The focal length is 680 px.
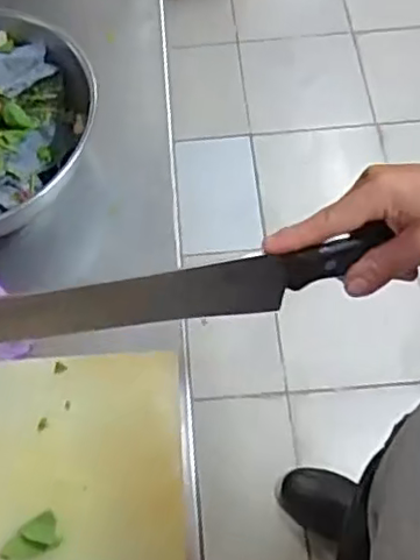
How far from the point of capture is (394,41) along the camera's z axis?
6.050ft

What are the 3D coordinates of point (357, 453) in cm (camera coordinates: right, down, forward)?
(27.7, 31.4, 137.4)

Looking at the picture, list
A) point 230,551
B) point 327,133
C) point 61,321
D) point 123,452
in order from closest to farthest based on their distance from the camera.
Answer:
point 61,321
point 123,452
point 230,551
point 327,133

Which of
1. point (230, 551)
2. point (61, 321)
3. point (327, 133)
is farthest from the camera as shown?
point (327, 133)

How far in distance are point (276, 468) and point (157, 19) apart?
3.078 feet

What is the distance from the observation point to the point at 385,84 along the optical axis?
186.0cm

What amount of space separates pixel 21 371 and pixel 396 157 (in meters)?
1.46

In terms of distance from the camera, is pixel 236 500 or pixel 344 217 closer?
pixel 344 217

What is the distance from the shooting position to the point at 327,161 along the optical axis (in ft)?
5.50

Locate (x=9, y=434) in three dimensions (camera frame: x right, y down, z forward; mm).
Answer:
(-132, 98, 472)

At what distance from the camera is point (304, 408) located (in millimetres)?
1393

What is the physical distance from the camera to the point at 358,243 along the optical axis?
1.396ft

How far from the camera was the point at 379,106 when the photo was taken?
6.215 feet

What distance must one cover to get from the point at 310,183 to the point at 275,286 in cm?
130.1

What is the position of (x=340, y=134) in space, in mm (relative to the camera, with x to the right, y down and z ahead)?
(323, -363, 1665)

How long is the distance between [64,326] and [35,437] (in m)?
0.10

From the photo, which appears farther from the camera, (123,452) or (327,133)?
(327,133)

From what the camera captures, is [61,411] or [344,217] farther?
[61,411]

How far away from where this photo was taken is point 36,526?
448 millimetres

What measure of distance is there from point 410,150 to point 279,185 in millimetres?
361

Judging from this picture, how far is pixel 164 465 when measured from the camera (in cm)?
47.4

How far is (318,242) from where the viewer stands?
412 mm

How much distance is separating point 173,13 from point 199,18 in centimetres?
7.4
